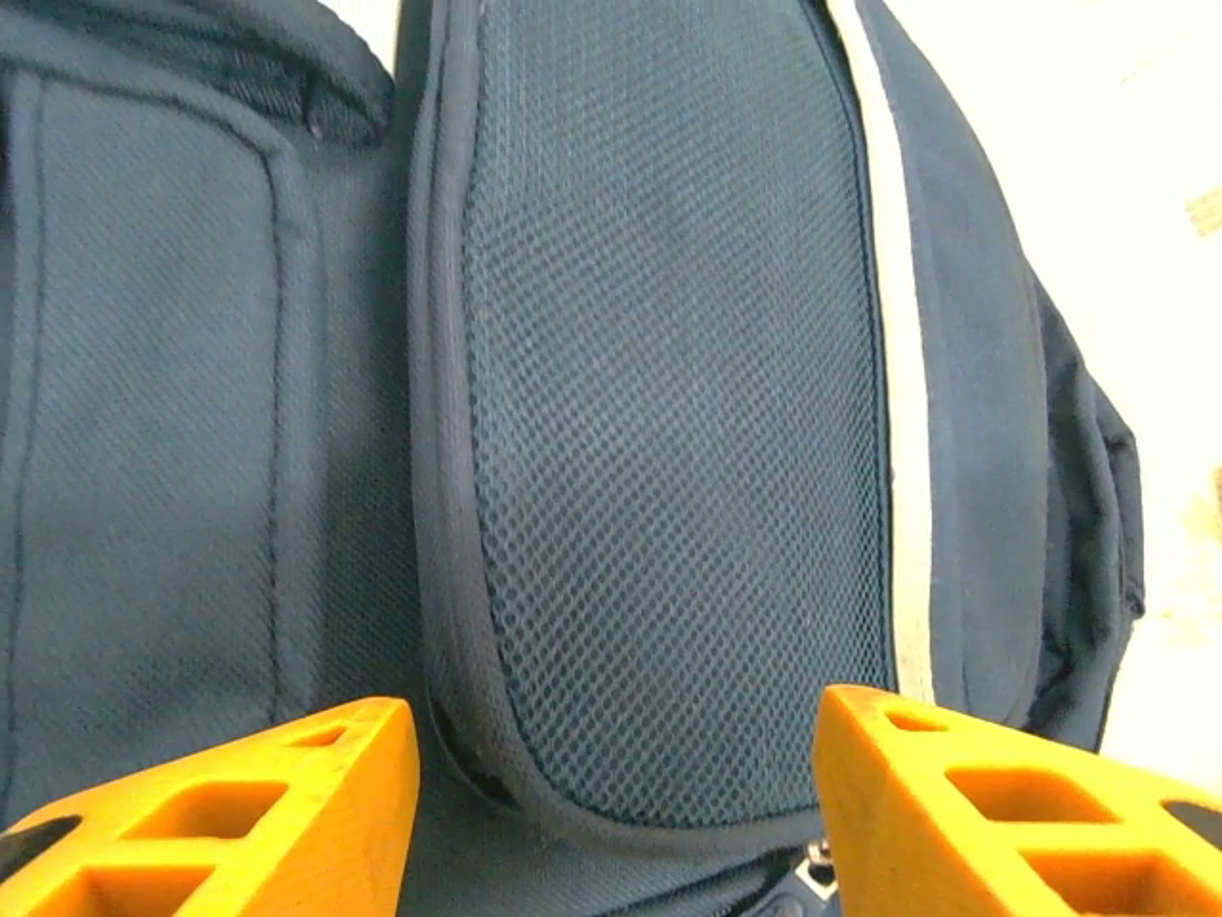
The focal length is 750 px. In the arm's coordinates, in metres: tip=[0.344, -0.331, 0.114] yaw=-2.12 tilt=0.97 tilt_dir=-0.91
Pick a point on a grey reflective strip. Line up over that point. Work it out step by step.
Grey reflective strip: at (888, 195)
Where the gripper would land: (581, 741)
Error right in the image: about 0.065 m
Error up in the image: about 0.112 m
Image right, in the arm's axes = (cos(yaw), sin(yaw)) = (cos(-2.12), sin(-2.12)) = (-0.522, -0.853)
Image up, in the arm's axes = (-sin(yaw), cos(yaw)) = (0.853, -0.522)
Move = error right * image right + error up * image up = 0.065 * (-0.522, -0.853) + 0.112 * (0.853, -0.522) = (0.062, -0.114) m
Target = tip + move = (0.344, -0.331) + (0.062, -0.114) = (0.406, -0.445) m
Length of the move = sqrt(0.062^2 + (-0.114)^2) = 0.130 m
Lined up before the move (within 0.02 m)? 0.130 >= 0.02, so no
